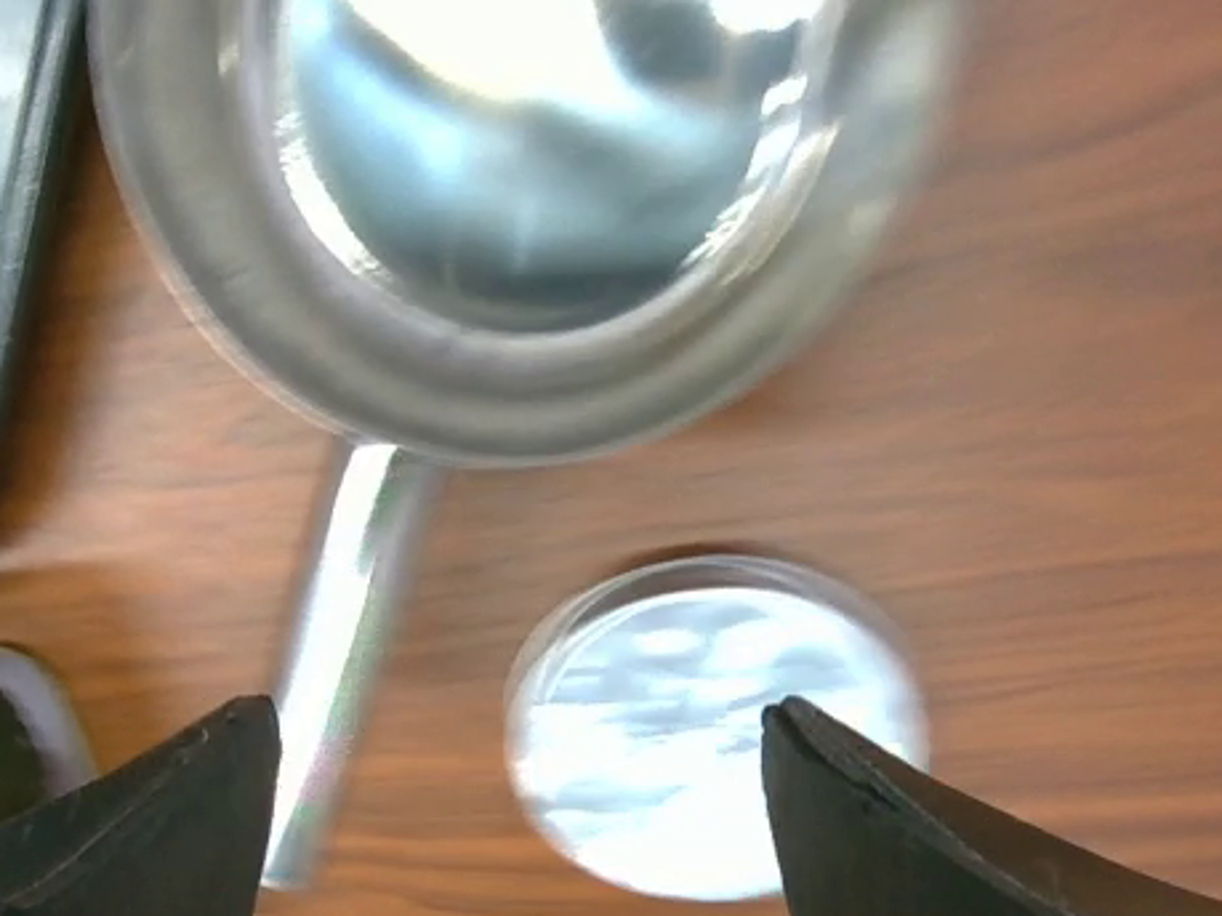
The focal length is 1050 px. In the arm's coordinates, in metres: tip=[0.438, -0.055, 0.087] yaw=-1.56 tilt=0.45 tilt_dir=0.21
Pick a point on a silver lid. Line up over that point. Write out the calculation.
Silver lid: pixel (642, 685)
Where the gripper would land: (554, 517)
Gap right in the image ≈ 0.020 m
Gap up in the image ≈ -0.034 m
Image right, in the arm's axes = (cos(yaw), sin(yaw)) = (cos(-1.56), sin(-1.56)) = (0.011, -1.000)
Image up, in the arm's axes = (-sin(yaw), cos(yaw)) = (1.000, 0.011)
Move = gap right × image right + gap up × image up = 0.020 × (0.011, -1.000) + (-0.034) × (1.000, 0.011) = (-0.034, -0.020) m
Goal = tip + move = (0.438, -0.055) + (-0.034, -0.020) = (0.404, -0.075) m
Length of the move = √((-0.034)² + (-0.020)²) = 0.039 m
Lined up before the move (within 0.02 m)? 0.039 ≥ 0.02, so no
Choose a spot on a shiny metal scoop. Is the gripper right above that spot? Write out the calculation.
Shiny metal scoop: pixel (507, 198)
Where the gripper would land: (554, 517)
Gap right in the image ≈ -0.008 m
Gap up in the image ≈ 0.064 m
Image right, in the arm's axes = (cos(yaw), sin(yaw)) = (cos(-1.56), sin(-1.56)) = (0.011, -1.000)
Image up, in the arm's axes = (-sin(yaw), cos(yaw)) = (1.000, 0.011)
Move = gap right × image right + gap up × image up = -0.008 × (0.011, -1.000) + 0.064 × (1.000, 0.011) = (0.064, 0.009) m
Goal = tip + move = (0.438, -0.055) + (0.064, 0.009) = (0.502, -0.046) m
Length of the move = √(0.064² + 0.009²) = 0.065 m
Lined up (within 0.02 m)? 0.065 ≥ 0.02, so no
